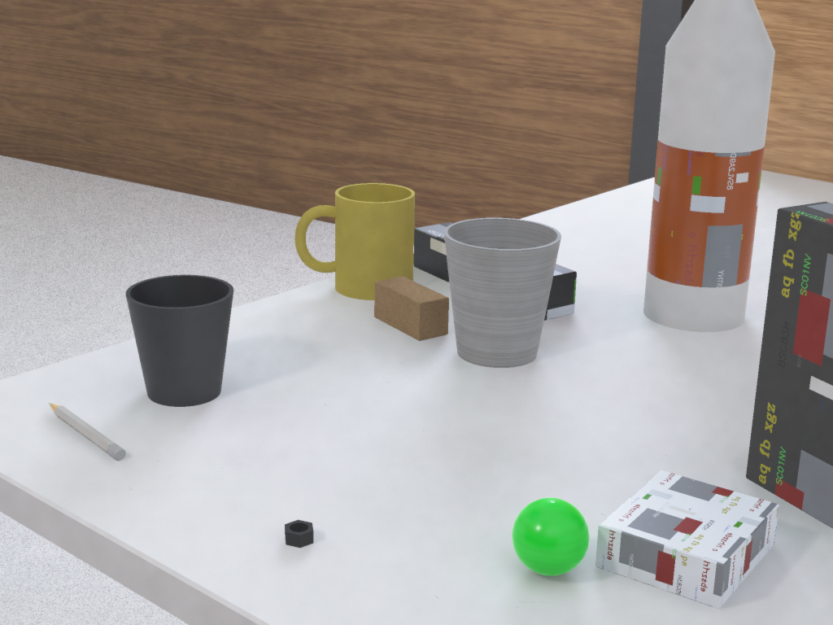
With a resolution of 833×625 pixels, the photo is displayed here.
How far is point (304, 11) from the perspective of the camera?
442.5 cm

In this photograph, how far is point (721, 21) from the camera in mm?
1021

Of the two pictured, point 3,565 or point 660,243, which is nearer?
point 660,243

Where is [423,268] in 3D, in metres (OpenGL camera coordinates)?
(0.007, 0.042, -1.236)

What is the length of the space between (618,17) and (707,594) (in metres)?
3.31

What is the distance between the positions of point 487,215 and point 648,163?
0.65 meters

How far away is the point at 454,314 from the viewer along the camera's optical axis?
1.02m

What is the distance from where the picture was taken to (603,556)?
721 millimetres

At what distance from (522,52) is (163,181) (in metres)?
1.69

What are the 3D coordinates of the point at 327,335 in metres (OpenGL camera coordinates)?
(-0.074, -0.019, -1.067)

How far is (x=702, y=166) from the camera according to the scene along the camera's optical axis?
3.440ft

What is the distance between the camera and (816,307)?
75.9cm

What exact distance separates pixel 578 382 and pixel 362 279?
25.2 centimetres

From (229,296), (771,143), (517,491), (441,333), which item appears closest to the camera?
(517,491)

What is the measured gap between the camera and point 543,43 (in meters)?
3.96

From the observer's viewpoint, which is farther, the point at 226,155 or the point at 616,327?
the point at 226,155

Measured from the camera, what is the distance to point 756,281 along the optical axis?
4.030 ft
